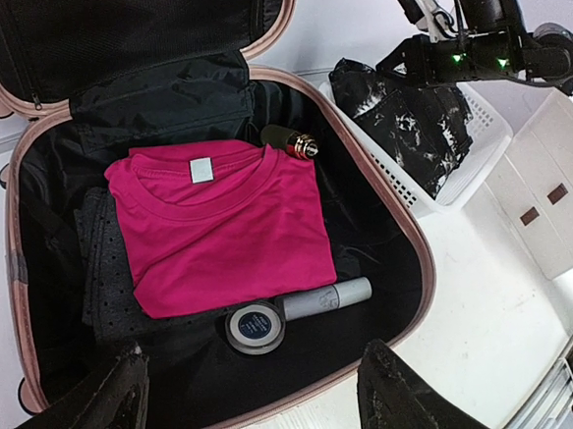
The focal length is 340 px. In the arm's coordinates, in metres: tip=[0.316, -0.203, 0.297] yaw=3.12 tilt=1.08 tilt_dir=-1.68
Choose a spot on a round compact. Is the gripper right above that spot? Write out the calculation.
Round compact: pixel (255, 327)
Going straight down, the gripper lands at: (214, 386)
Gap right in the picture ≈ 0.041 m
Gap up in the picture ≈ 0.067 m
Picture right, in the arm's axes = (cos(yaw), sin(yaw)) = (cos(3.12), sin(3.12)) = (-1.000, 0.022)
Picture up, in the arm's axes = (-sin(yaw), cos(yaw)) = (-0.022, -1.000)
Move = gap right * picture right + gap up * picture up = 0.041 * (-1.000, 0.022) + 0.067 * (-0.022, -1.000) = (-0.042, -0.066) m
Goal = tip + move = (0.316, -0.203) + (-0.042, -0.066) = (0.274, -0.269) m
Distance to move = sqrt((-0.042)^2 + (-0.066)^2) = 0.078 m
Lined up (within 0.02 m)? 0.078 >= 0.02, so no
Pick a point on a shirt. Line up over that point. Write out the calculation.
Shirt: pixel (216, 228)
Going straight down, the gripper lands at: (214, 386)
Gap right in the picture ≈ -0.007 m
Gap up in the picture ≈ 0.168 m
Picture right, in the arm's axes = (cos(yaw), sin(yaw)) = (cos(3.12), sin(3.12)) = (-1.000, 0.022)
Picture up, in the arm's axes = (-sin(yaw), cos(yaw)) = (-0.022, -1.000)
Move = gap right * picture right + gap up * picture up = -0.007 * (-1.000, 0.022) + 0.168 * (-0.022, -1.000) = (0.003, -0.168) m
Goal = tip + move = (0.316, -0.203) + (0.003, -0.168) = (0.319, -0.371) m
Distance to move = sqrt(0.003^2 + (-0.168)^2) = 0.168 m
Lined up already (within 0.02 m)? 0.168 >= 0.02, so no
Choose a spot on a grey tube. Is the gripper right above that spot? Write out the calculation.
Grey tube: pixel (326, 300)
Going straight down, the gripper lands at: (214, 386)
Gap right in the picture ≈ 0.125 m
Gap up in the picture ≈ 0.100 m
Picture right, in the arm's axes = (cos(yaw), sin(yaw)) = (cos(3.12), sin(3.12)) = (-1.000, 0.022)
Picture up, in the arm's axes = (-sin(yaw), cos(yaw)) = (-0.022, -1.000)
Move = gap right * picture right + gap up * picture up = 0.125 * (-1.000, 0.022) + 0.100 * (-0.022, -1.000) = (-0.127, -0.097) m
Goal = tip + move = (0.316, -0.203) + (-0.127, -0.097) = (0.189, -0.300) m
Distance to move = sqrt((-0.127)^2 + (-0.097)^2) = 0.160 m
Lined up (within 0.02 m)? 0.160 >= 0.02, so no
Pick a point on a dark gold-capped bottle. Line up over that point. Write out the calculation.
Dark gold-capped bottle: pixel (290, 141)
Going straight down, the gripper lands at: (214, 386)
Gap right in the picture ≈ 0.079 m
Gap up in the picture ≈ 0.295 m
Picture right, in the arm's axes = (cos(yaw), sin(yaw)) = (cos(3.12), sin(3.12)) = (-1.000, 0.022)
Picture up, in the arm's axes = (-sin(yaw), cos(yaw)) = (-0.022, -1.000)
Move = gap right * picture right + gap up * picture up = 0.079 * (-1.000, 0.022) + 0.295 * (-0.022, -1.000) = (-0.085, -0.293) m
Goal = tip + move = (0.316, -0.203) + (-0.085, -0.293) = (0.231, -0.496) m
Distance to move = sqrt((-0.085)^2 + (-0.293)^2) = 0.305 m
Lined up already (within 0.02 m)? 0.305 >= 0.02, so no
